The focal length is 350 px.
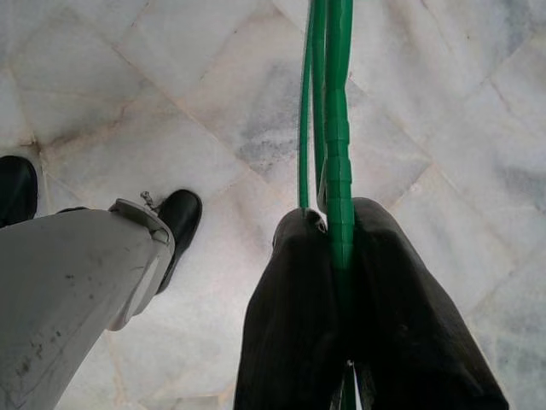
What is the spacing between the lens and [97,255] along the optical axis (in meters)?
0.190

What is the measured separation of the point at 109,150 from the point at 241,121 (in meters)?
0.237

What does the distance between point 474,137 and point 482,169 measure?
6.7 cm

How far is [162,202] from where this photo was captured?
2.024ft

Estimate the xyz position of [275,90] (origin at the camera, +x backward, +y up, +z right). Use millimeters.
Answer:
(-624, 202, 4)

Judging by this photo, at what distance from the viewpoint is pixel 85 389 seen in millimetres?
625

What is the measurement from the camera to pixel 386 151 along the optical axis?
0.658 m

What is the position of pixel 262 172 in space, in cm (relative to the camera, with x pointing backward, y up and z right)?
(-63.4, 5.3, -2.1)

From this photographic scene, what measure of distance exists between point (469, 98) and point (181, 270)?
0.641 metres

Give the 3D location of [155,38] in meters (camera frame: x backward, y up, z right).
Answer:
(-0.598, 0.285, -0.206)

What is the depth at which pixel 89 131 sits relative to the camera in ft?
1.953

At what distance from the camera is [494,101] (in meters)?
0.676

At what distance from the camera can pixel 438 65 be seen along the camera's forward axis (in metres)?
0.655

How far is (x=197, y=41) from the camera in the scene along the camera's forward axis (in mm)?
605

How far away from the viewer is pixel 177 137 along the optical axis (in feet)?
2.010

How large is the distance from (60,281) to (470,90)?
74.7 cm

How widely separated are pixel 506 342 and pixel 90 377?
0.819 metres

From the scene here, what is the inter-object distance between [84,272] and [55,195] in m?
0.529
